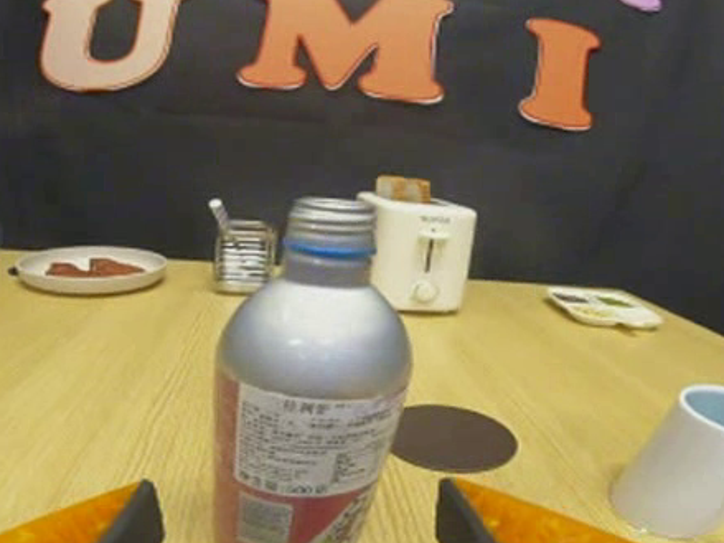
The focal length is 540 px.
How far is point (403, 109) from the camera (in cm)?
74.1
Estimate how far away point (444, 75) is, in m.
0.715
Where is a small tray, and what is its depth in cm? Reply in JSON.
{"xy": [604, 306], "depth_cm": 64.8}
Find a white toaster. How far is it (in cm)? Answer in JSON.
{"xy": [418, 250], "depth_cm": 57.0}
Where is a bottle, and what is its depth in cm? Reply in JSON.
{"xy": [309, 400], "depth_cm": 15.0}
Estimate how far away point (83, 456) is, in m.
0.273
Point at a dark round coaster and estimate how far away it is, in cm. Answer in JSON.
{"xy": [452, 436], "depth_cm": 31.9}
